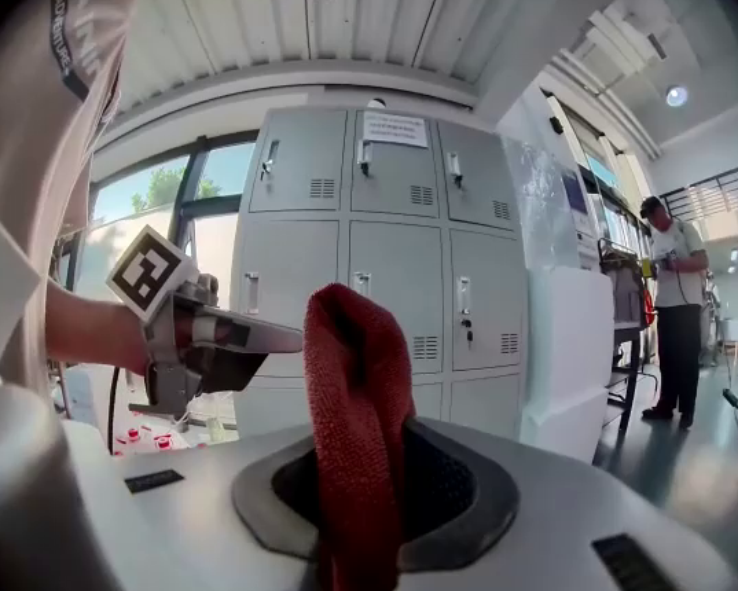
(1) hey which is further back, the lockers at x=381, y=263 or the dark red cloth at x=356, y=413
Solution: The lockers
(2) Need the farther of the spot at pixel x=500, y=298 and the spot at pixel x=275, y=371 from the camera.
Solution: The spot at pixel x=500, y=298
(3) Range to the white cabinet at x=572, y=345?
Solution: 53.2 centimetres
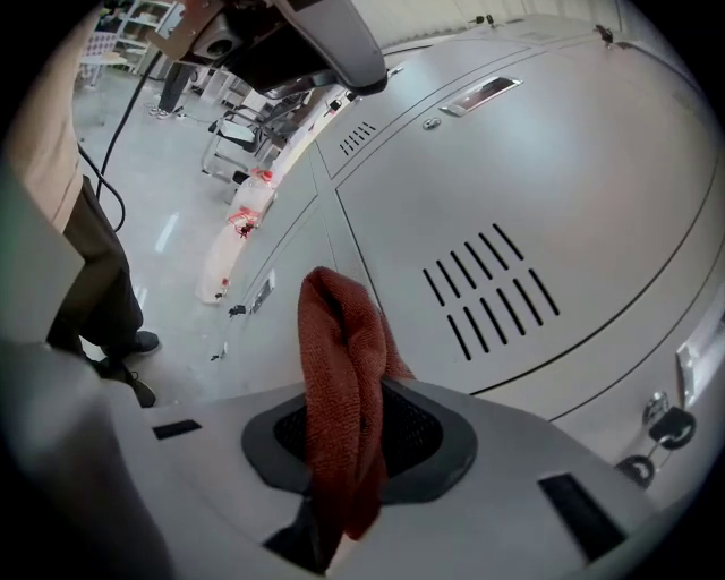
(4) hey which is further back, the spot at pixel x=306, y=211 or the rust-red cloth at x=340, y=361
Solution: The spot at pixel x=306, y=211
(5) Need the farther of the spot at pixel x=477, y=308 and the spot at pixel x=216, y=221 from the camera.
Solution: The spot at pixel x=216, y=221
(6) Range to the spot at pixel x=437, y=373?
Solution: 9.4 centimetres
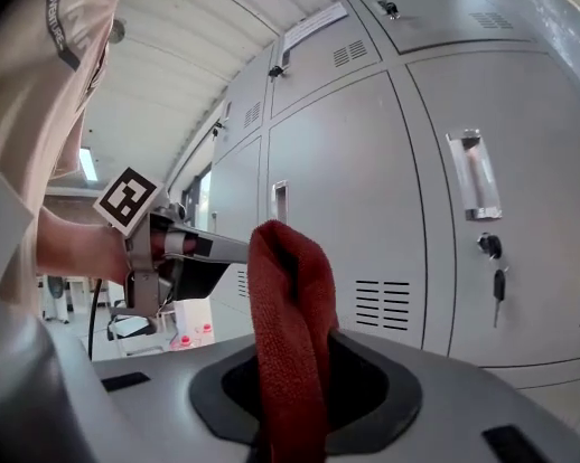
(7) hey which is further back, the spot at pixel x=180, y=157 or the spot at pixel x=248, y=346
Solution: The spot at pixel x=180, y=157
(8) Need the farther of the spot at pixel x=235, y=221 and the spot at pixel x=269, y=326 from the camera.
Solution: The spot at pixel x=235, y=221
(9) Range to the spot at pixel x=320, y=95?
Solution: 27.1 centimetres
